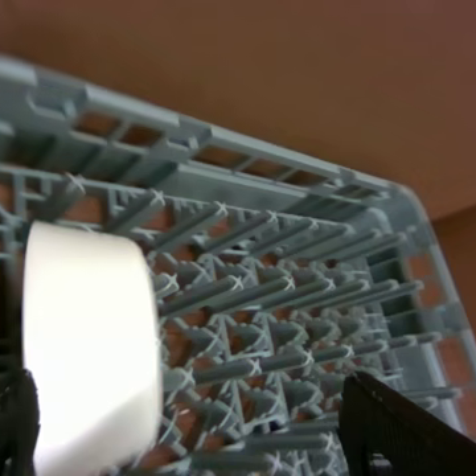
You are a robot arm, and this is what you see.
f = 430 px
what sideways move puts the gripper in line with the grey dish rack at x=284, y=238? Answer in a sentence.
Seen from the wrist camera, the grey dish rack is offset from the fingertips by 0.088 metres to the right.
i need the depth for the grey dish rack
Answer in a sentence.
The range from the camera to the grey dish rack is 0.396 metres.
